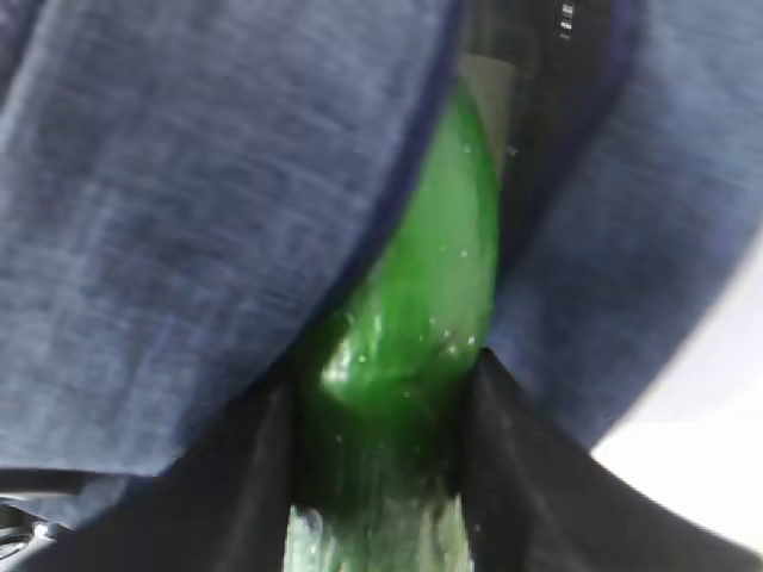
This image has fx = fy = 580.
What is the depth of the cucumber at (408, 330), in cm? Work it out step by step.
True span ≈ 2.6 cm
Edge pixels: (326, 322), (482, 338)
Span in the image = √((482 − 326)² + (338 − 322)²) = 157 px
Depth = focal length × true span ÷ span in the image = 580 × 2.6 ÷ 157 = 9.6 cm
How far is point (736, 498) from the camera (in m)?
0.19
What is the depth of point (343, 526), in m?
0.10
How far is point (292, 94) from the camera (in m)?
0.08
